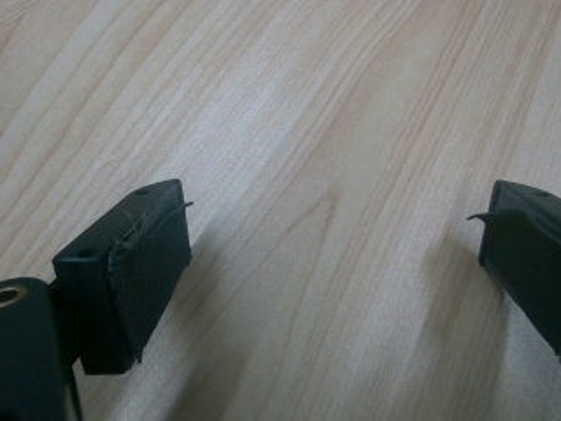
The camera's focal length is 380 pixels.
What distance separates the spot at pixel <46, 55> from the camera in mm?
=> 138 mm
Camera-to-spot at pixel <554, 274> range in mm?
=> 67 mm
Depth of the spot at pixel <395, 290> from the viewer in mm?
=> 97 mm
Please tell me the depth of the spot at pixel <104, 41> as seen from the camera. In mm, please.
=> 140 mm
